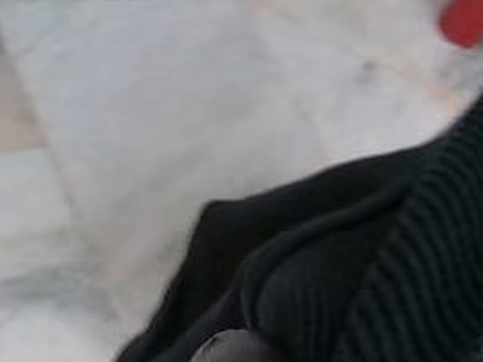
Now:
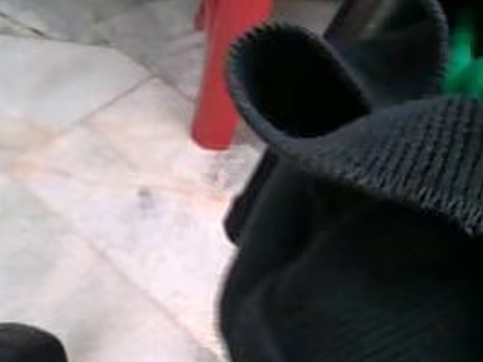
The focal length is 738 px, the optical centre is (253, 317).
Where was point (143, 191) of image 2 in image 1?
[367, 65]
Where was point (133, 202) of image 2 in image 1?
[354, 73]
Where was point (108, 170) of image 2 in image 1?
[339, 30]
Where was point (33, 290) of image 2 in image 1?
[225, 127]
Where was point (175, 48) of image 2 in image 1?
out of view
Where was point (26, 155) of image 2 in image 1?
out of view
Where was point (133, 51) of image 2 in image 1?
out of view
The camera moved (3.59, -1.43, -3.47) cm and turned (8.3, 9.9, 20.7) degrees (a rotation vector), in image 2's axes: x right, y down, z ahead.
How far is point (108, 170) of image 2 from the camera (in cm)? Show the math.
Match in image 1: (339, 30)
Lens distortion: small
With the camera's turn undone = (339, 30) rotated by (-8.3, -9.9, -20.7) degrees = (128, 155)
Shift in x = 128 - 108 = 20 px
Pixels from centre = 128 - 253 = -125 px
Depth = (focal length * move right - pixels from centre * move ahead) / shift = (738 * 3.59 - (-125) * (-3.47)) / 20 = (2649.42 - 433.75) / 20 = 2215.67 / 20 = 110.8 cm
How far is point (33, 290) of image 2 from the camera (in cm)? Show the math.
Match in image 1: (225, 127)
Lens distortion: small
With the camera's turn undone = (225, 127) rotated by (-8.3, -9.9, -20.7) degrees = (53, 277)
Shift in x = 53 - 33 = 20 px
Pixels from centre = 53 - 253 = -200 px
Depth = (focal length * move right - pixels from centre * move ahead) / shift = (738 * 3.59 - (-200) * (-3.47)) / 20 = (2649.42 - 694) / 20 = 1955.42 / 20 = 97.8 cm
